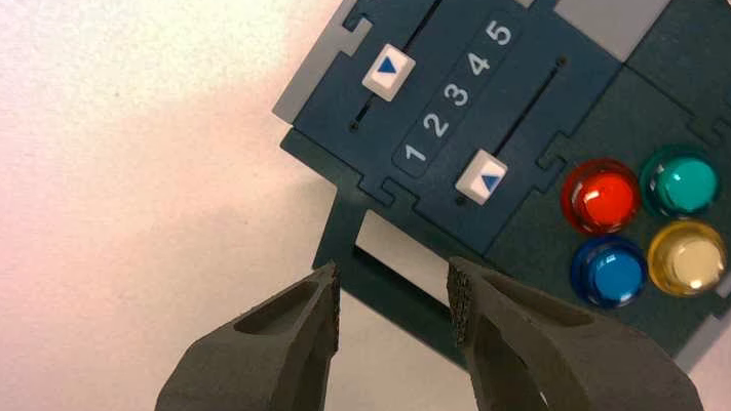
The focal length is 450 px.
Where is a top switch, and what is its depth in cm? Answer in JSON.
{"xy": [389, 72], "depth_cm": 18.9}
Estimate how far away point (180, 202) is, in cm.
24.9
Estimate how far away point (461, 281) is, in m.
0.12
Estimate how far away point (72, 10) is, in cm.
23.5
